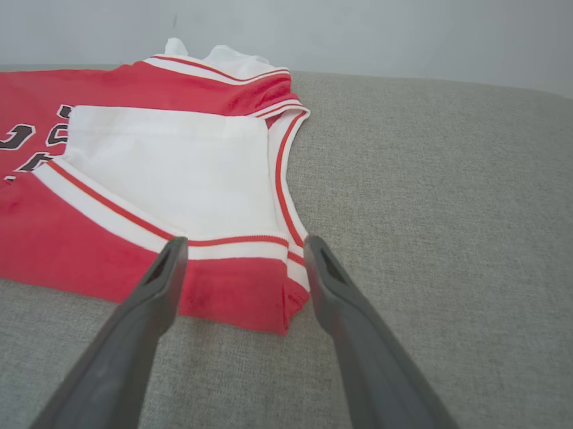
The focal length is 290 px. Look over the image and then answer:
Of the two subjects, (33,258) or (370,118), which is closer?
(33,258)

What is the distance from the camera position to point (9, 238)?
130 millimetres

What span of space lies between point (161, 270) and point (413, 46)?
0.49m

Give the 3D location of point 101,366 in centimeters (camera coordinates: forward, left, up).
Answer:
(5.6, 3.9, -3.2)

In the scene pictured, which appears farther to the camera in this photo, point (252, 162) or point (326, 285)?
point (252, 162)

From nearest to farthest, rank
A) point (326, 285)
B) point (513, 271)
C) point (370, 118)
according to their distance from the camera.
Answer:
point (326, 285)
point (513, 271)
point (370, 118)

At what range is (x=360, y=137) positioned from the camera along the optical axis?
0.22 metres

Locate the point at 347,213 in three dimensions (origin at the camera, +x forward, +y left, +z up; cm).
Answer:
(17.0, -3.4, 0.0)

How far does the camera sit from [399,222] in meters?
0.17

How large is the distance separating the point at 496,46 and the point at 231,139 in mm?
447

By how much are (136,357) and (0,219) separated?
0.14 meters

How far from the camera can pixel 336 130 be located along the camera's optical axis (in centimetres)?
22.4

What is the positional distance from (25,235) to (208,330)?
105 mm

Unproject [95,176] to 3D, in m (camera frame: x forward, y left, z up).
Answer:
(0.160, 0.112, 0.022)

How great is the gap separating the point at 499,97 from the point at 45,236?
1.257 feet

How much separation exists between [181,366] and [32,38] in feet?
2.10

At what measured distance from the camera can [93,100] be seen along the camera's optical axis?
229 mm

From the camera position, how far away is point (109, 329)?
6.4 cm

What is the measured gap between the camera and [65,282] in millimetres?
126

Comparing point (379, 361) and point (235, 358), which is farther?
point (235, 358)

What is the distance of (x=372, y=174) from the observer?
0.633 ft

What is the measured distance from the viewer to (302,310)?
0.13 metres

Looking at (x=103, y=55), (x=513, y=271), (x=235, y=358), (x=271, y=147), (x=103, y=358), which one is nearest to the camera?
(x=103, y=358)
